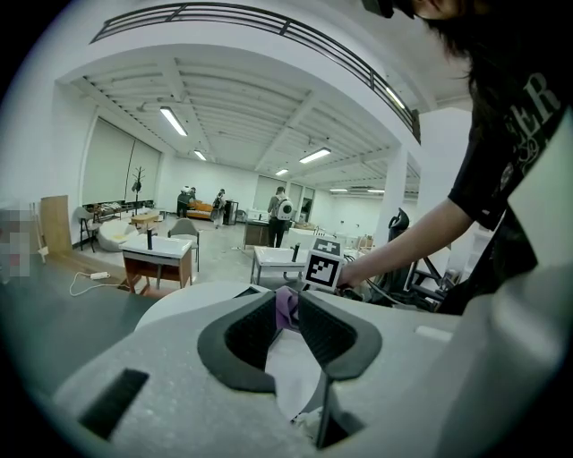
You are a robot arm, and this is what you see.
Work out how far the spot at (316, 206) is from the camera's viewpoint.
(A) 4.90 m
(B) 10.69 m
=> (A)
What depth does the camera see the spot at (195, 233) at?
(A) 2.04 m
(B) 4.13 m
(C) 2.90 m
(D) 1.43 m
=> (A)
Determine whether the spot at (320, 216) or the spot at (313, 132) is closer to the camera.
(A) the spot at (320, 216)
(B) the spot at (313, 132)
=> (B)
